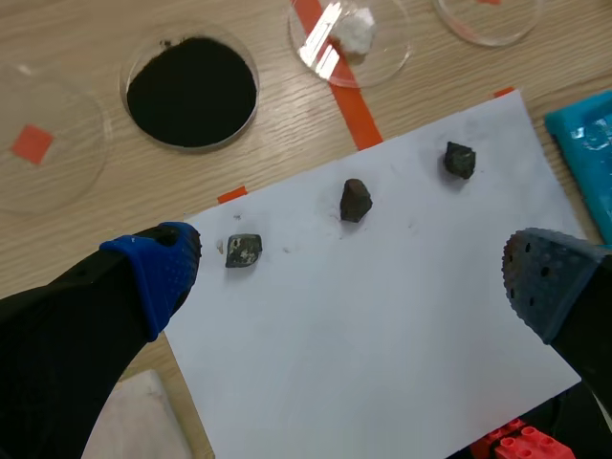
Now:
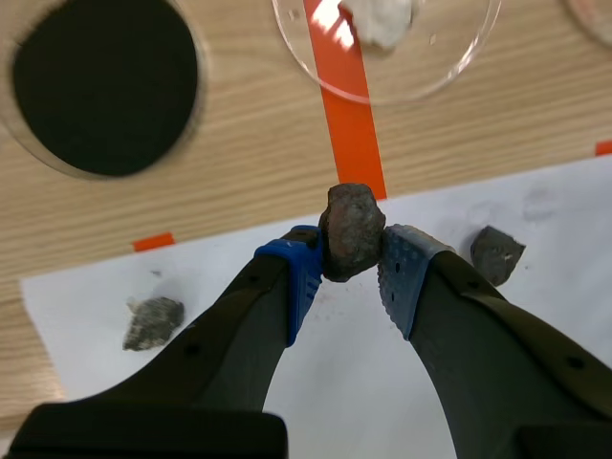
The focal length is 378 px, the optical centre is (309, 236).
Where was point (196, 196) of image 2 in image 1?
[259, 158]
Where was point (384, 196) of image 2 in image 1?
[381, 140]
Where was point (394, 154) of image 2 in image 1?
[380, 114]
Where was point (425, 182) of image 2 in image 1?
[403, 128]
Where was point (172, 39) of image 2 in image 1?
[235, 64]
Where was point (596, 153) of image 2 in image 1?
[493, 97]
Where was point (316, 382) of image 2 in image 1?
[368, 283]
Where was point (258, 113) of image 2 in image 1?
[292, 101]
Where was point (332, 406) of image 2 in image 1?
[384, 302]
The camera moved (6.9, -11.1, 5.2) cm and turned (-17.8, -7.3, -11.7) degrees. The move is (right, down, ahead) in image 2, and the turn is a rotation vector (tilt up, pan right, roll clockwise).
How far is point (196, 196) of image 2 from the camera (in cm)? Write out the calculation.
Match in image 1: (259, 158)
Lens distortion: small
With the camera's turn undone = (259, 158) rotated by (17.8, 7.3, 11.7) degrees = (336, 19)
Shift in y = 19 − 196 = -177 px
Pixels from centre = 19 − 236 = -217 px
Depth = (focal length × move down − pixels from centre × move ahead) ÷ shift = (378 × (-11.1) − (-217) × 5.2) ÷ (-177) = (-4195.8 − (-1128.4)) ÷ (-177) = -3067.4 ÷ (-177) = 17.3 cm
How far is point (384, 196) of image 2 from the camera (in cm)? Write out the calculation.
Match in image 1: (381, 140)
Lens distortion: small
With the camera's turn undone = (381, 140) rotated by (17.8, 7.3, 11.7) degrees = (481, 19)
Shift in y = 19 − 196 = -177 px
Pixels from centre = 19 − 236 = -217 px
Depth = (focal length × move down − pixels from centre × move ahead) ÷ shift = (378 × (-11.1) − (-217) × 5.2) ÷ (-177) = (-4195.8 − (-1128.4)) ÷ (-177) = -3067.4 ÷ (-177) = 17.3 cm
